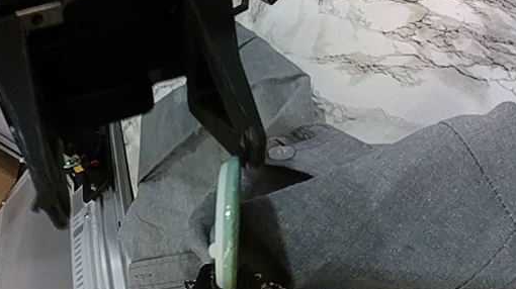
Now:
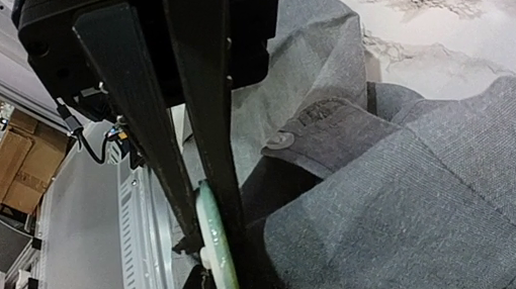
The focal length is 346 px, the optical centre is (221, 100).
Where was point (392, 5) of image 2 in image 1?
[340, 68]
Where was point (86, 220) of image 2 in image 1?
[37, 248]
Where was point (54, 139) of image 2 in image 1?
[6, 164]
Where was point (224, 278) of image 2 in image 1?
moved
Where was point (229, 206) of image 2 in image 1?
moved
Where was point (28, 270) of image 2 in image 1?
out of view
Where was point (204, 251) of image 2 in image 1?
moved
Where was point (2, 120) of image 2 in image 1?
out of view
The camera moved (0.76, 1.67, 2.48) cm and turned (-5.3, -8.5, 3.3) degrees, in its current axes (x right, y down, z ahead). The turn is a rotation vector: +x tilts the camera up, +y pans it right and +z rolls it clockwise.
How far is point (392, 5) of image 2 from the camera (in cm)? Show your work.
In image 1: (340, 68)
Lens distortion: too large to triangulate
Depth ≈ 28.0 cm
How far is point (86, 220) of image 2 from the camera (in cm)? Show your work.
In image 1: (37, 248)
Lens distortion: too large to triangulate
Depth ≈ 57.2 cm
